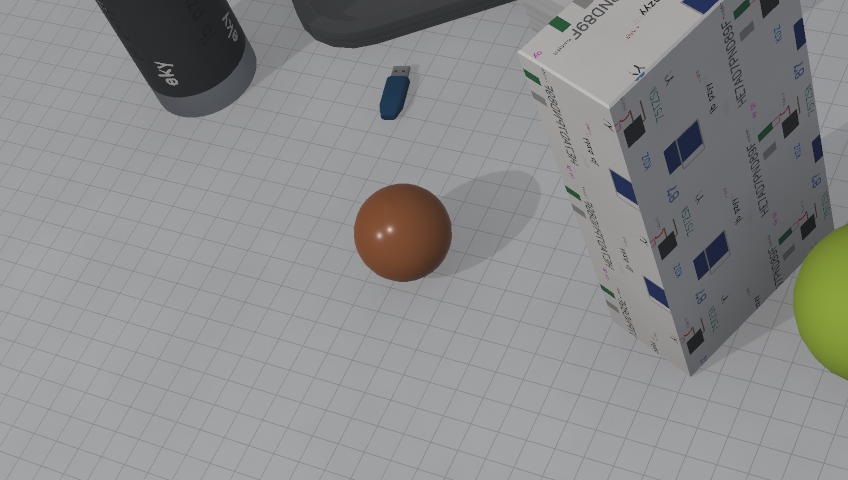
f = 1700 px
Prompt: Which has the larger distance to the camera, the box seen at (684, 157) or the ball seen at (402, 232)?
Options: the box | the ball
Response: the ball

Prompt: Need depth of point (135, 159) from the camera.
Options: 3692mm | 2200mm | 781mm | 1311mm
Response: 781mm

Prompt: Which sits closer to the camera, point (698, 63) or the plug seen at (395, 93), in this frame?
Options: the plug seen at (395, 93) | point (698, 63)
Response: point (698, 63)

Prompt: Along the viewing direction, how far away is point (126, 283)?
Options: 1188mm | 740mm | 1906mm
Response: 740mm

Prompt: Which one is closer to the lens, point (578, 265) or point (699, 67), in this image?
Options: point (578, 265) | point (699, 67)
Response: point (699, 67)

Prompt: For my depth test, please say which of point (126, 189) and point (719, 153) is the farther object.
Options: point (719, 153) | point (126, 189)
Response: point (126, 189)

Prompt: Quick check: how far is the plug seen at (395, 93) from point (126, 283)?
Options: 144mm | 244mm
Response: 144mm

